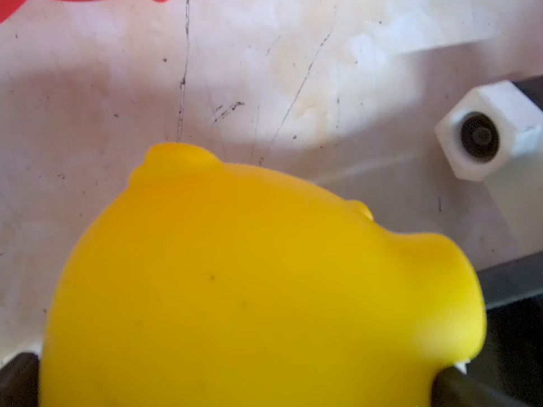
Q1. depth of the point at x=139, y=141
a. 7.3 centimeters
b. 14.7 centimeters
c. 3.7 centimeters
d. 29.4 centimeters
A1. b.

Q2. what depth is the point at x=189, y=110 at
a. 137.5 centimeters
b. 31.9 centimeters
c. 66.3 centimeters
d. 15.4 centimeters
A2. d.

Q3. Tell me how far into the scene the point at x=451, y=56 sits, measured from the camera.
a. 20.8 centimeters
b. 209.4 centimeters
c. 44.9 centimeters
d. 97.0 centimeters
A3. a.

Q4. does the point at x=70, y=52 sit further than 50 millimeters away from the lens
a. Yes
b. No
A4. a.

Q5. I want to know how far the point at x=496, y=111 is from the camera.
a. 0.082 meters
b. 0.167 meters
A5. b.

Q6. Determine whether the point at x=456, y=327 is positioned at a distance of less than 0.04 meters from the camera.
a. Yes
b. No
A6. b.

